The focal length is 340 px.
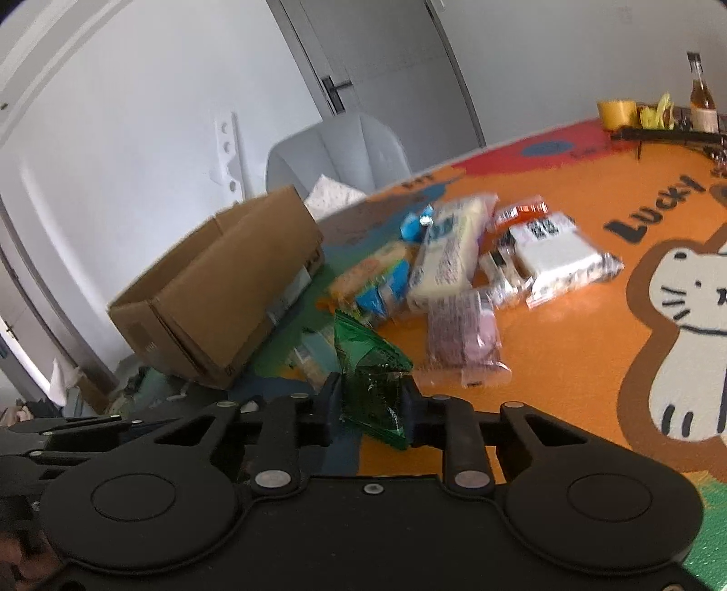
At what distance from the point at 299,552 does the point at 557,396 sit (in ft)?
0.492

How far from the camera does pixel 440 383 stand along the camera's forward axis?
0.182 m

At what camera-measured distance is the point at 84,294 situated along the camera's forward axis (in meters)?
1.944

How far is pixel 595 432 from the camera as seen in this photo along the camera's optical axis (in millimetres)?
123

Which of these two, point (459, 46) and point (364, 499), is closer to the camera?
point (364, 499)

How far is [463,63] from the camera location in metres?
1.569

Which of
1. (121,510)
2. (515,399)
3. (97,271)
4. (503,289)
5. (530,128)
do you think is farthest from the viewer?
(97,271)

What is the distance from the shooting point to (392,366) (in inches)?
5.23

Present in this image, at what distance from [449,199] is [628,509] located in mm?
413

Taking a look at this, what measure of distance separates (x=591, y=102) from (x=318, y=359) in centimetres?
124.9

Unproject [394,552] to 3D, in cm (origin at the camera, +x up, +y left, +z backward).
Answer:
(-3.7, -0.3, -4.0)

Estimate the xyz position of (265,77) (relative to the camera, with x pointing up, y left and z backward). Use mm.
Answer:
(1261, 611, -1554)

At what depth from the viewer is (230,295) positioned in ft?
0.864

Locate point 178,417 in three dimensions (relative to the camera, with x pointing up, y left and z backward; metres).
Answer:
(-0.106, 0.177, -0.258)

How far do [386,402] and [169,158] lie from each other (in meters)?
2.171

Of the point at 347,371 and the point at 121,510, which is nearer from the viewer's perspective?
the point at 121,510

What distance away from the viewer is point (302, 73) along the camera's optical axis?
5.182 ft

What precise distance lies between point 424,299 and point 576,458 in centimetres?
16.8

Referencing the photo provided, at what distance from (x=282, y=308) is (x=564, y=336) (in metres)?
0.247

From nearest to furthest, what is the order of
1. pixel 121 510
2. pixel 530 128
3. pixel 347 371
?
pixel 121 510 → pixel 347 371 → pixel 530 128

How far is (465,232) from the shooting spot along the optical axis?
0.801 ft

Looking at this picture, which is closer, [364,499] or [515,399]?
[364,499]

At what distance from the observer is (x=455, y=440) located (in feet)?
0.237
